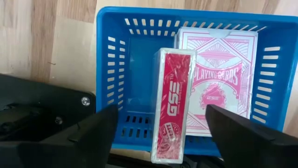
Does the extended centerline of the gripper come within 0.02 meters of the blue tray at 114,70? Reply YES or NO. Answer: NO
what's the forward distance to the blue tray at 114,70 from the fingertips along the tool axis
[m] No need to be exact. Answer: 0.04
